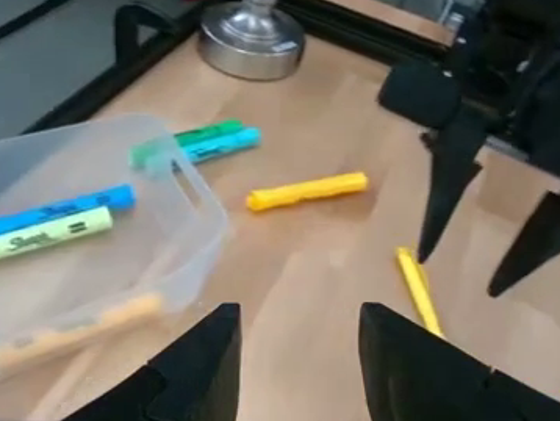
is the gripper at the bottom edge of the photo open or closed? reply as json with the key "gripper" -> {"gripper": "open"}
How far must you still advance to be level with the yellow-green marker at [30, 244]? Answer in a sentence. -> The yellow-green marker at [30, 244] is 259 mm ahead.
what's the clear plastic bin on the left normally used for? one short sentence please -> it's normally used for storing and carrying small items.
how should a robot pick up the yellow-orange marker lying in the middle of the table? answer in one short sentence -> grip it gently around the middle of its barrel, with the fingers on either side, so it doesn't roll away.
